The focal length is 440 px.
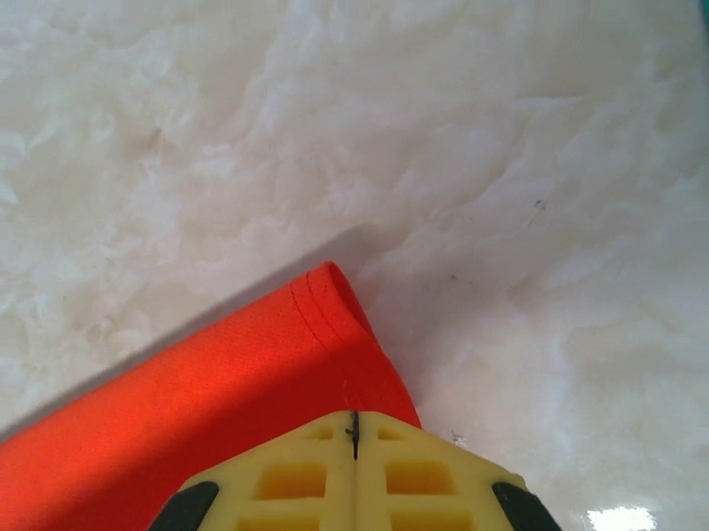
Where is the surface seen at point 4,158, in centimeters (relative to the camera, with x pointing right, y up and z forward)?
(-17.3, 5.5, 21.4)

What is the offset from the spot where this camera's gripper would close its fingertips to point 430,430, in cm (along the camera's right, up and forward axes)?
(2.7, -2.4, 6.6)

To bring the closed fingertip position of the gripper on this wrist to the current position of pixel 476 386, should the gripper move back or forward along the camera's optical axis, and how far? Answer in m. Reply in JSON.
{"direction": "forward", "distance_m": 0.062}

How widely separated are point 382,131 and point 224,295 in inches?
3.64

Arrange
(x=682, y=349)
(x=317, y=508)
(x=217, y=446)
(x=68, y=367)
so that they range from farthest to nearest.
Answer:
(x=68, y=367), (x=217, y=446), (x=682, y=349), (x=317, y=508)

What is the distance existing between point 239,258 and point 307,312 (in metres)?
0.04

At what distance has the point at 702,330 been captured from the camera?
13.8cm

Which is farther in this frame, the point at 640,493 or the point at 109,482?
the point at 109,482

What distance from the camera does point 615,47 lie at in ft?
0.48

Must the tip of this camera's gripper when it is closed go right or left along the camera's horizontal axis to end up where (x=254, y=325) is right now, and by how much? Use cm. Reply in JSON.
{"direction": "left", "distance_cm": 3.9}

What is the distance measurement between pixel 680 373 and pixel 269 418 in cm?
14.4

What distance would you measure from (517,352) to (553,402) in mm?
20

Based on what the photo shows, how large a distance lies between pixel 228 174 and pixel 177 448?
11.6 cm

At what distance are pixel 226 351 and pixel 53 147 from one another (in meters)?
0.14

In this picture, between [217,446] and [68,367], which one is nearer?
[217,446]

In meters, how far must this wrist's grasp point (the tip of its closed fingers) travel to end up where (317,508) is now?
0.04

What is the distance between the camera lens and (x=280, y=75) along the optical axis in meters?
0.18

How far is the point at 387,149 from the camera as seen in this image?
0.17 m

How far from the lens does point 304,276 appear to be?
162mm

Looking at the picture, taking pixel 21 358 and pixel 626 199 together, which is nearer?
pixel 626 199

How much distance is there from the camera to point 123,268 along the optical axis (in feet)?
0.64

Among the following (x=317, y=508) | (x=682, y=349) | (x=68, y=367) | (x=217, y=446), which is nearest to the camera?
(x=317, y=508)

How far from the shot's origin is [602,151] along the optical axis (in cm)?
14.7

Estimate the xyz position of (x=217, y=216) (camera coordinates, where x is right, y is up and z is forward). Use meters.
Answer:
(-0.058, 0.023, 0.183)

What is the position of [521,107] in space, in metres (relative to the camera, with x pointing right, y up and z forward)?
(0.059, 0.058, 0.154)

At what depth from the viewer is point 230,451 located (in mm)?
177

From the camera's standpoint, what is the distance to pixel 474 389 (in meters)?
0.16
